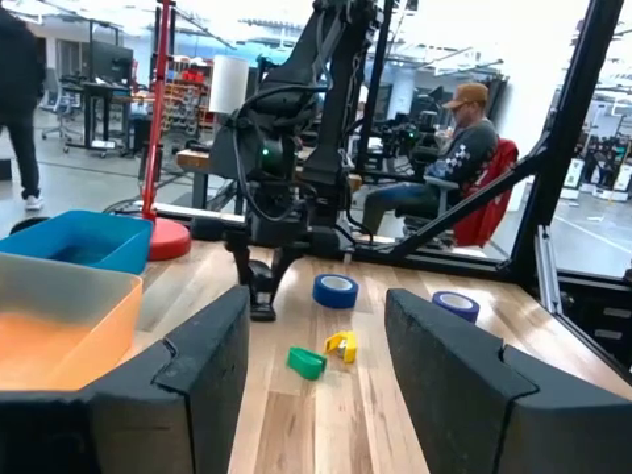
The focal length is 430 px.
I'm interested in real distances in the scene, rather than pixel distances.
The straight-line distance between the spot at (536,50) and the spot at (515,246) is 4214 mm.
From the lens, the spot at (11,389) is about 338 mm away.
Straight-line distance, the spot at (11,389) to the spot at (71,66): 5261 mm.
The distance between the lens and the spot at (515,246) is 778 mm.
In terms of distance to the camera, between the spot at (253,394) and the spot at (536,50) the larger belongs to the spot at (536,50).
